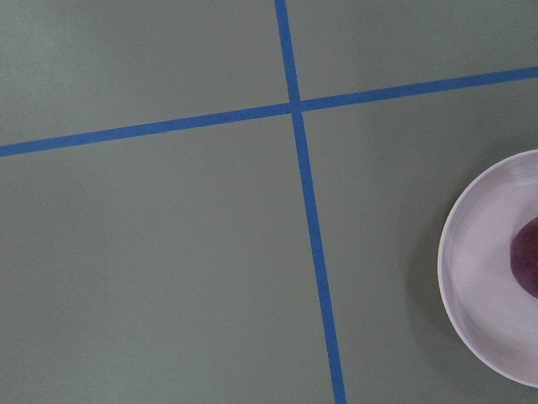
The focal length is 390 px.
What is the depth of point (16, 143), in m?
0.35
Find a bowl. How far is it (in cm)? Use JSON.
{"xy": [492, 311], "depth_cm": 33.9}
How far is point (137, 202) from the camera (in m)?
0.35
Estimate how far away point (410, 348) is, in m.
0.35
